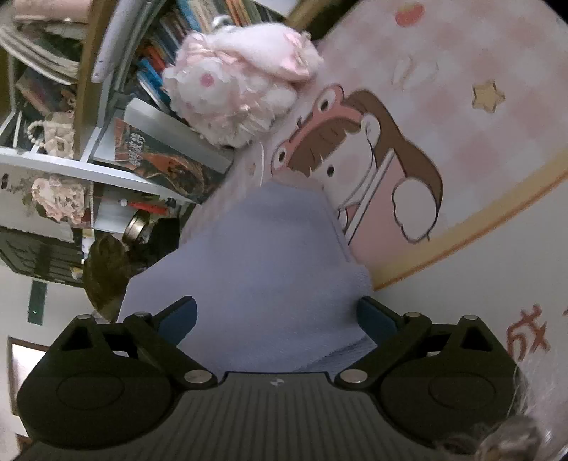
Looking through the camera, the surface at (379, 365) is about 6.0 centimetres away.
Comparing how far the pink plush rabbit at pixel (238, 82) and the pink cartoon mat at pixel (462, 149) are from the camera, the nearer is the pink cartoon mat.
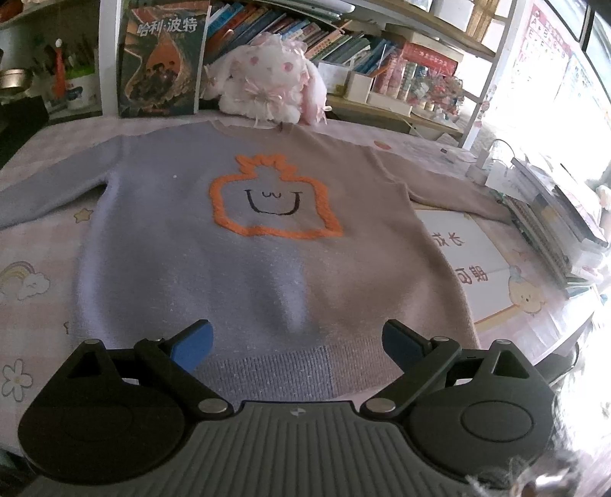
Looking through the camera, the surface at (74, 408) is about 4.4 centimetres away.
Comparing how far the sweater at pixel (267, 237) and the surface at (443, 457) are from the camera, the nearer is the surface at (443, 457).
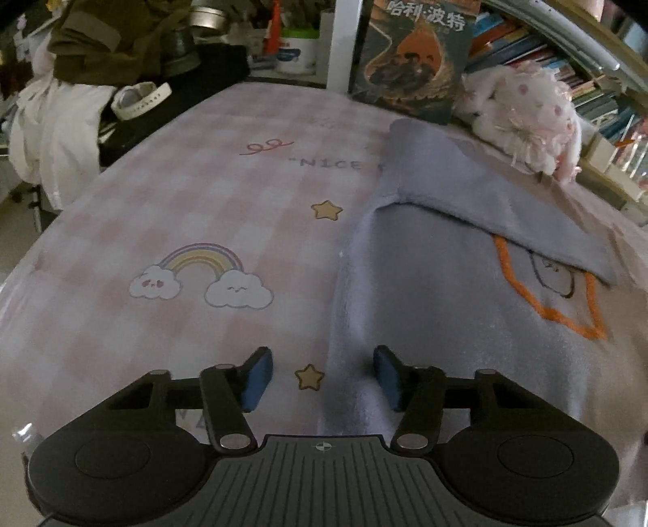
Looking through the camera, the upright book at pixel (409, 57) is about 35.7 centimetres away.
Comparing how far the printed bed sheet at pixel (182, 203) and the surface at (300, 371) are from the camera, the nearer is the surface at (300, 371).
